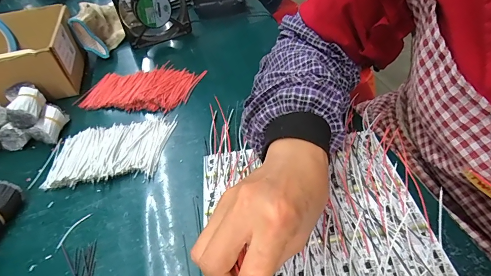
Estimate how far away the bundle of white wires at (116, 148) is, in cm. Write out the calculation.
Edge pixels: (40, 187), (176, 117)
Actual size ≈ 18.9 cm
Size in the image = √((176 - 40)² + (187 - 117)²) = 153 px
Focal length ≈ 310 px
Distance from the camera = focal length · actual size / size in the image = 310 · 18.9 / 153 = 38.3 cm
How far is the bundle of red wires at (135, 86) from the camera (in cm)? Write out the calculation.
Edge pixels: (78, 106), (207, 70)
Actual size ≈ 20.3 cm
Size in the image = √((207 - 78)² + (106 - 70)²) = 134 px
Distance from the camera = focal length · actual size / size in the image = 310 · 20.3 / 134 = 47.0 cm
